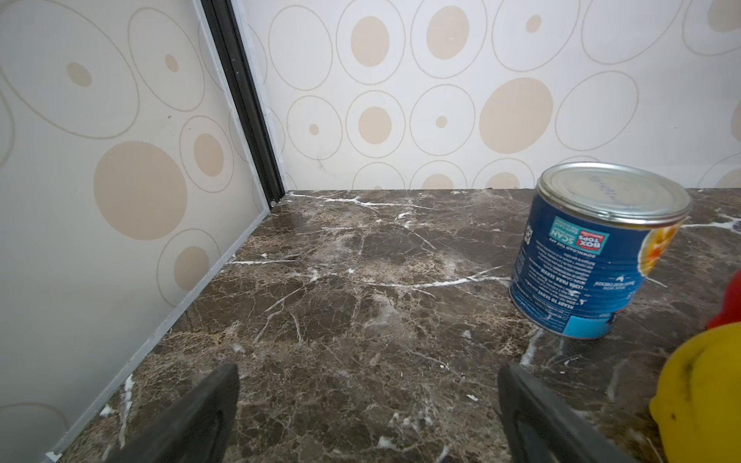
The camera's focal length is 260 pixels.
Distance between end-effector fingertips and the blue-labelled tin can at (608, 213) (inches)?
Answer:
approx. 6.9 inches
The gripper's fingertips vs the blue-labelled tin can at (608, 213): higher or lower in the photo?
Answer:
lower
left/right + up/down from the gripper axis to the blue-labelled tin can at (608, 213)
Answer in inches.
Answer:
right: 5.9 inches, up: 1.0 inches
